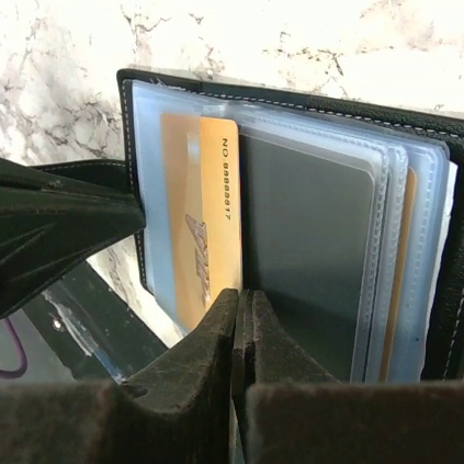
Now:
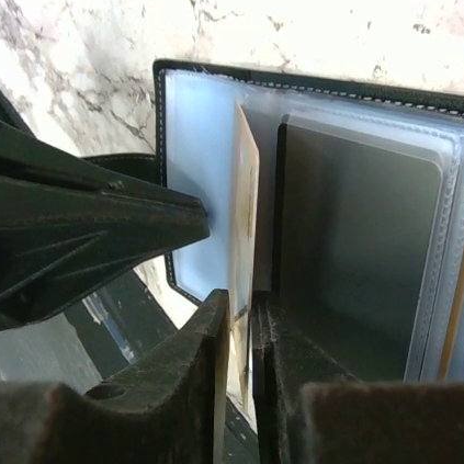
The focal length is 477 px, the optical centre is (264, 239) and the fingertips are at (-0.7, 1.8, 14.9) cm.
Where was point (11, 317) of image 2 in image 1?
out of view
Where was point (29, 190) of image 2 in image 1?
out of view
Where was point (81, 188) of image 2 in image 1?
[24, 187]
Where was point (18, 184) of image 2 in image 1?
out of view
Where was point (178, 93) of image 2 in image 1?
[142, 102]
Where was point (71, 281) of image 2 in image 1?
[26, 280]
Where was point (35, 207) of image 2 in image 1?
out of view
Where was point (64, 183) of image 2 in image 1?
[8, 184]
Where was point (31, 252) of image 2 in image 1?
out of view
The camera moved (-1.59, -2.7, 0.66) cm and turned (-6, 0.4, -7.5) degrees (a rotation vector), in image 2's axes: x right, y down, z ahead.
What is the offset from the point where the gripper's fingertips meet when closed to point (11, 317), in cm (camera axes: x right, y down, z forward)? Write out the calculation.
Match in image 1: out of view, so can't triangulate
Estimated depth ~ 16.7 cm
Right of the camera ~ -9.0 cm
Down from the camera ~ 2.8 cm
Offset = (right, down, depth) - fingertips = (-9.0, 2.8, 16.7) - (-0.7, 1.8, 14.9) = (-8.3, 1.0, 1.8) cm
Between the fingers? no
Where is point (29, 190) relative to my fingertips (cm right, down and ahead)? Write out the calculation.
Match in image 1: out of view, so can't triangulate
Estimated depth ~ 14.2 cm
Right of the camera = (x - centre x) * depth / focal length = (29 - 264) * 14.2 / 477 = -7.0 cm
Down from the camera = (y - centre y) * depth / focal length = (190 - 239) * 14.2 / 477 = -1.5 cm
Offset = (right, down, depth) - fingertips = (-7.0, -1.5, 14.2) - (-0.7, 1.8, 14.9) = (-6.3, -3.3, -0.7) cm
Between the fingers? no
